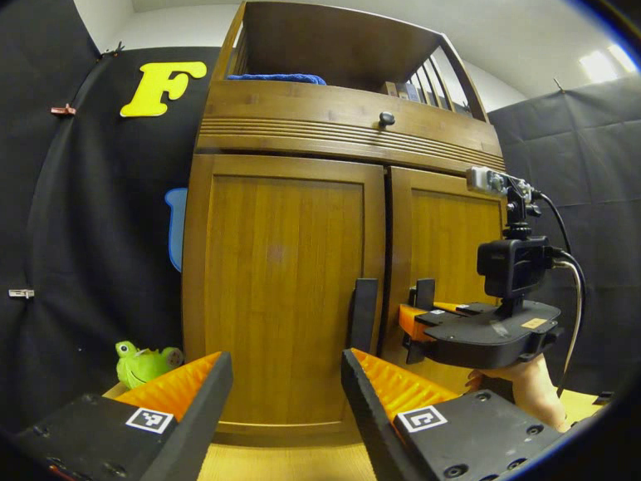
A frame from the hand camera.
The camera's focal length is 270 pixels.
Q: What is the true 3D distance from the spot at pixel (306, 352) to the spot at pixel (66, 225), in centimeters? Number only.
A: 90.5
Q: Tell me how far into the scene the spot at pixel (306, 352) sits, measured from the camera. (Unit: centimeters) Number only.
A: 35.9
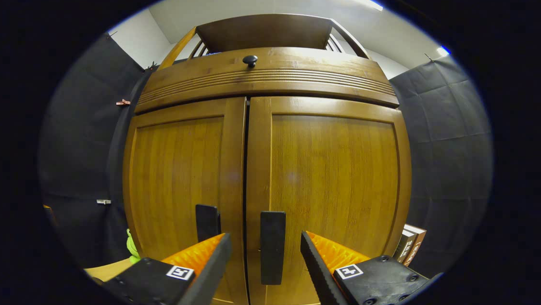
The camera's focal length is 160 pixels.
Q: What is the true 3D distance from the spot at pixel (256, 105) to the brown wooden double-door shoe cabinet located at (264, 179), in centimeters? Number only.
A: 12.4
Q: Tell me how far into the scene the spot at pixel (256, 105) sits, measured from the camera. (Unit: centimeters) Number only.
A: 22.1
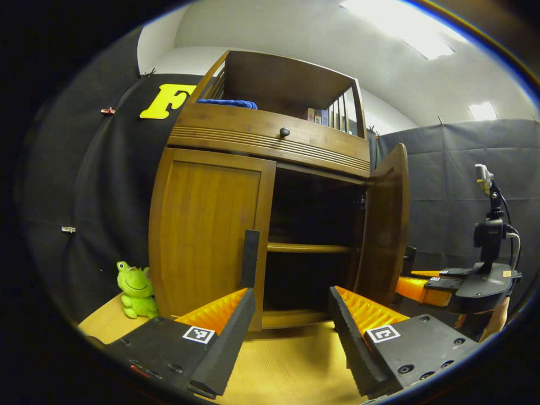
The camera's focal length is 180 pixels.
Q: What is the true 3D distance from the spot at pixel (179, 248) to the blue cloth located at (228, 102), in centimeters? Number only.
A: 47.5
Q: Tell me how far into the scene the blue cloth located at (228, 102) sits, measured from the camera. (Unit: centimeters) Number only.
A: 45.9
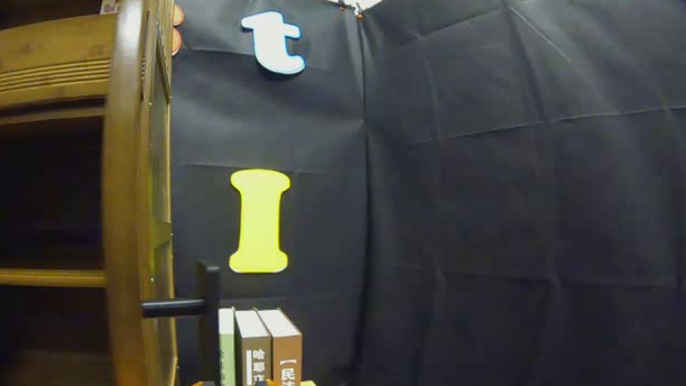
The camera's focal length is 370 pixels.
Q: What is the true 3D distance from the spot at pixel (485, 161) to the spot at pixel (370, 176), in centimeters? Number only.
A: 41.2
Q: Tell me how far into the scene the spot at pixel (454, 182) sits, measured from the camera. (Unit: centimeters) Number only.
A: 90.8
